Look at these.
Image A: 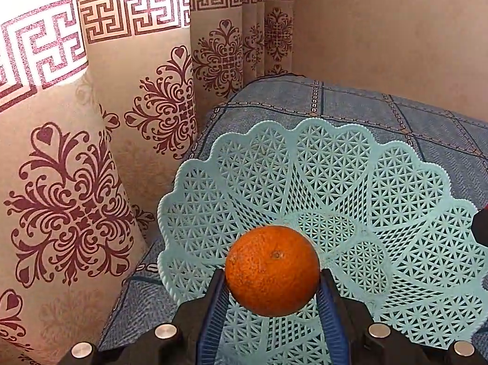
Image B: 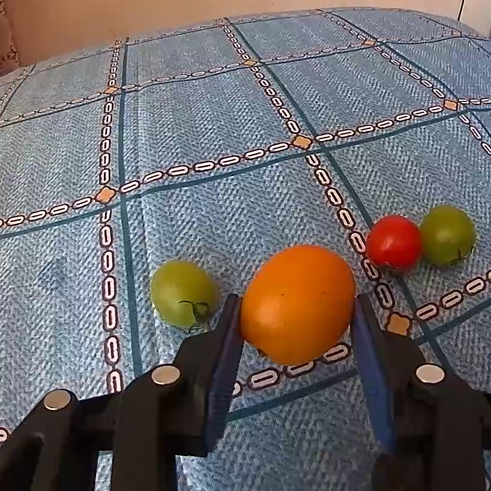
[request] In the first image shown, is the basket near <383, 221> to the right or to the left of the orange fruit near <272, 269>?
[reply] Right
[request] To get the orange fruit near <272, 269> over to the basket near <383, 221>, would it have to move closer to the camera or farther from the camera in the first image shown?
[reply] Farther
